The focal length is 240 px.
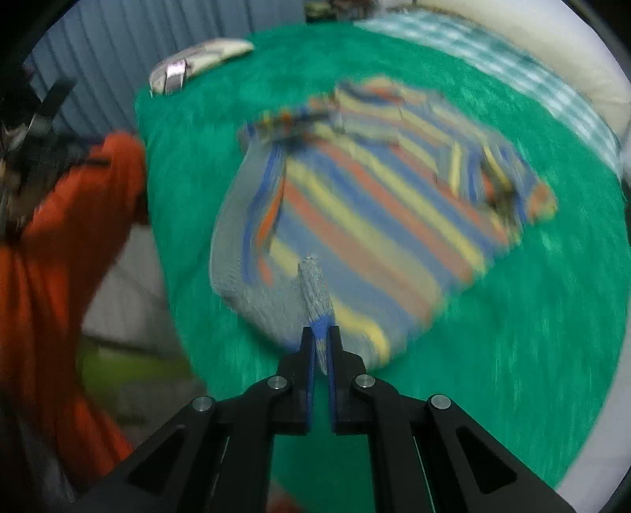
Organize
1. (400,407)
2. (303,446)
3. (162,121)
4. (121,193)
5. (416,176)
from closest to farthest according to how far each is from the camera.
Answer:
(400,407) < (303,446) < (416,176) < (121,193) < (162,121)

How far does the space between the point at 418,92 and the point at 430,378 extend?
494 mm

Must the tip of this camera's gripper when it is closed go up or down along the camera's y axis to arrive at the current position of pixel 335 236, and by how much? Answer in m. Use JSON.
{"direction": "up", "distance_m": 0.066}

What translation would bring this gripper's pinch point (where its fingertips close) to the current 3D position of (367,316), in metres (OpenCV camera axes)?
(0.041, 0.004, 0.066)

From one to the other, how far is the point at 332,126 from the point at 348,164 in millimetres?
79

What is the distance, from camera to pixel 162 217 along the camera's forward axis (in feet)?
0.867

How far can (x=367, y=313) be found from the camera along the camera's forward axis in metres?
0.197

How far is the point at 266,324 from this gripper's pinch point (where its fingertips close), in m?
0.045

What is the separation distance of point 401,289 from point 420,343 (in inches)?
2.00

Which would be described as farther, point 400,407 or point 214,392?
point 214,392

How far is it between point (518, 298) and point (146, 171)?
22.16 inches

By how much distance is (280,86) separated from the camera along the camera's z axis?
0.402 metres

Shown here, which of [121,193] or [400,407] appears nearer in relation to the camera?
[400,407]

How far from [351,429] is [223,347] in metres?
0.160

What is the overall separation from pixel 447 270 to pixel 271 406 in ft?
0.662

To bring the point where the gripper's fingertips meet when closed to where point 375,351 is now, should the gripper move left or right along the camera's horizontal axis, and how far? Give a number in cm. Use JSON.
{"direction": "right", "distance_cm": 4.4}

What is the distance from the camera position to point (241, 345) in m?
0.192

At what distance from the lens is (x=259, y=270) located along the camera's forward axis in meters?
0.190

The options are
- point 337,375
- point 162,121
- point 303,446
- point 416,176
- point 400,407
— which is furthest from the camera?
point 162,121

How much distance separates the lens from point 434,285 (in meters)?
0.203

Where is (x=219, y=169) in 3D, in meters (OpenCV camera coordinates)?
(-0.131, -0.132, 0.288)

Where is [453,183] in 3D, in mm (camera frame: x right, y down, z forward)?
(168, -104, 253)

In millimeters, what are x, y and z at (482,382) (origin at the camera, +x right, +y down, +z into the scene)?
(148, 103, 161)

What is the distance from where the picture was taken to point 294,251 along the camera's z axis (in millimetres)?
218

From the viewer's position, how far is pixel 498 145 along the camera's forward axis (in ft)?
0.914

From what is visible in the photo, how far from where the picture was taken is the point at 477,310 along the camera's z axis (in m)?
0.189

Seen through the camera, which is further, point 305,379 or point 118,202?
point 118,202
